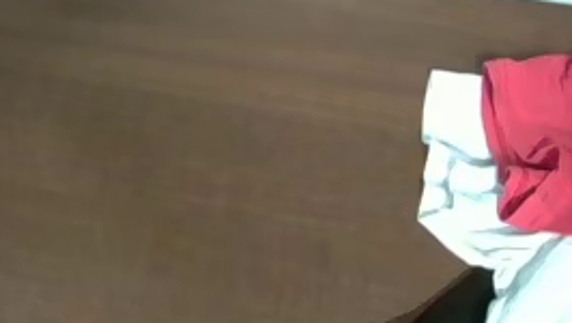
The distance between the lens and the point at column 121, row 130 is 23.7 inches.
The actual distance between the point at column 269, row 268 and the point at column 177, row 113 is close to 6.3 inches.
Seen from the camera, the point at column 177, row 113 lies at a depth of 23.9 inches.
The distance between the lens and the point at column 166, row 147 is 23.3 inches.
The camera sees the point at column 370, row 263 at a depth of 21.4 inches.
